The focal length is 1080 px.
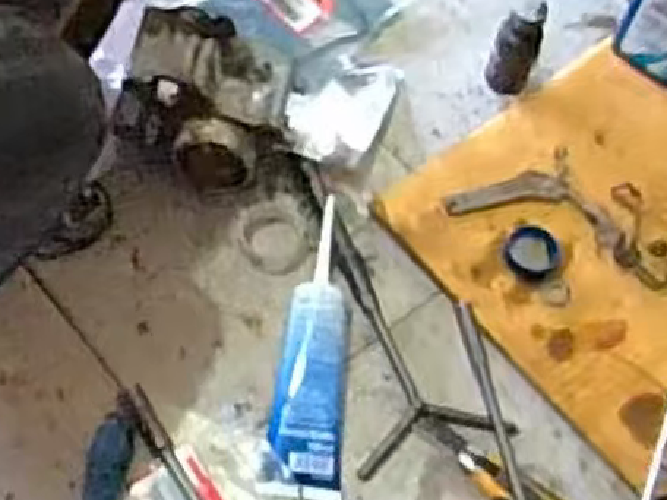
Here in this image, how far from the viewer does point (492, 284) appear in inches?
34.07

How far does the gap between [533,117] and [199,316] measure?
13.47 inches

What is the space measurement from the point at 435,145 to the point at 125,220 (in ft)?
0.900

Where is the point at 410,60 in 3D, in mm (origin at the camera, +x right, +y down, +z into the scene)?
(67, -166, 974)

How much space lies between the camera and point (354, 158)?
2.887 ft

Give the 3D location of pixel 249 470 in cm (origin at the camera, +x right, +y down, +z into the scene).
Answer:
(-6.1, 16.0, 77.0)

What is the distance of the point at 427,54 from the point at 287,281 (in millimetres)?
265

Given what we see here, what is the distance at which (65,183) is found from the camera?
0.620 m

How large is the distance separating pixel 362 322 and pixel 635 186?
0.871 ft

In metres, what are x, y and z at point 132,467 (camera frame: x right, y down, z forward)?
(-0.146, 0.157, 0.764)

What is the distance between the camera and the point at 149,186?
886mm

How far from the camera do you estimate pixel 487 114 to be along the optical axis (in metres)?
0.959

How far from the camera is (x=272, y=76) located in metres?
0.843

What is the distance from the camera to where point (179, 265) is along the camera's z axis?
33.87 inches

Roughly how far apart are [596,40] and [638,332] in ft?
0.950

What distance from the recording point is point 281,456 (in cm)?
77.0

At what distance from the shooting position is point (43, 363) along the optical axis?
0.812m

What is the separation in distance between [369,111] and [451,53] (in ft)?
0.360
